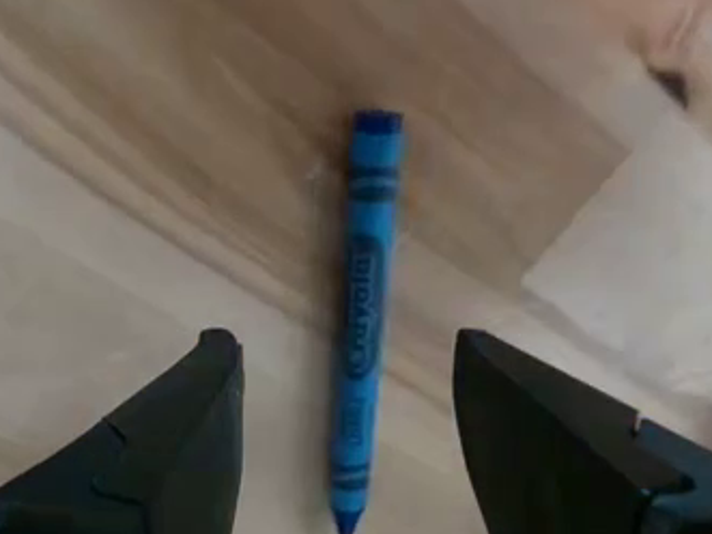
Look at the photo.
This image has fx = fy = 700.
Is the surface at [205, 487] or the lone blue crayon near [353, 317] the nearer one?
surface at [205, 487]
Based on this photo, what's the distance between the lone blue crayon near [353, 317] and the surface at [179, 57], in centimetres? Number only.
5.7
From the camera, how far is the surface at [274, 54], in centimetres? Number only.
11.6
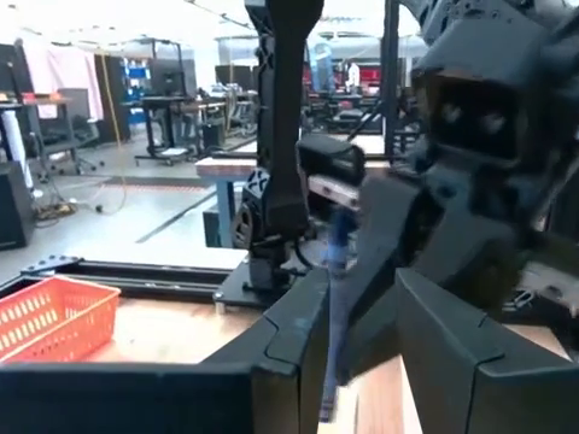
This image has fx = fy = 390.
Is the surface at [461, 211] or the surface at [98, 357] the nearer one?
surface at [461, 211]
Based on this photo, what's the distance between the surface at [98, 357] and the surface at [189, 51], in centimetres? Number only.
559.9
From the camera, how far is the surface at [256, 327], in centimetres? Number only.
7.0
